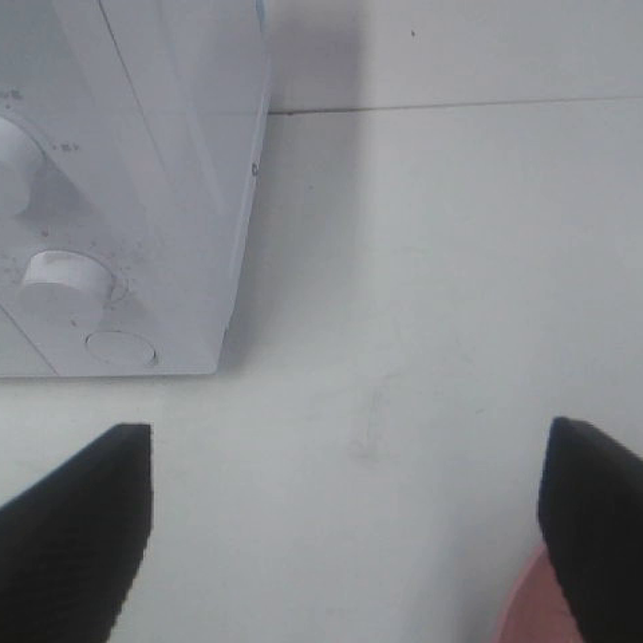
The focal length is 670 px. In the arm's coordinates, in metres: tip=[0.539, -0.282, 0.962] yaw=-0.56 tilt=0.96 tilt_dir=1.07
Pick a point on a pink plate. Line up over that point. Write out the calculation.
Pink plate: pixel (536, 616)
Where the gripper would land: (374, 642)
Error right in the picture ≈ 0.071 m
Error up in the picture ≈ 0.007 m
Picture right, in the arm's axes = (cos(yaw), sin(yaw)) = (cos(-0.56), sin(-0.56)) = (0.847, -0.531)
Picture up, in the arm's axes = (-sin(yaw), cos(yaw)) = (0.531, 0.847)
Move = error right × picture right + error up × picture up = 0.071 × (0.847, -0.531) + 0.007 × (0.531, 0.847) = (0.064, -0.032) m
New position = tip + move = (0.539, -0.282) + (0.064, -0.032) = (0.603, -0.314) m
Length of the move = √(0.064² + (-0.032)²) = 0.072 m
Lined up before the move (within 0.02 m)? 0.072 ≥ 0.02, so no
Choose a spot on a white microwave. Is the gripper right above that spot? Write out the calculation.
White microwave: pixel (93, 130)
Where the gripper would land: (374, 642)
Error right in the picture ≈ -0.092 m
Error up in the picture ≈ 0.143 m
Picture right, in the arm's axes = (cos(yaw), sin(yaw)) = (cos(-0.56), sin(-0.56)) = (0.847, -0.531)
Picture up, in the arm's axes = (-sin(yaw), cos(yaw)) = (0.531, 0.847)
Move = error right × picture right + error up × picture up = -0.092 × (0.847, -0.531) + 0.143 × (0.531, 0.847) = (-0.002, 0.170) m
New position = tip + move = (0.539, -0.282) + (-0.002, 0.170) = (0.537, -0.112) m
Length of the move = √((-0.002)² + 0.170²) = 0.170 m
Lined up (within 0.02 m)? 0.170 ≥ 0.02, so no
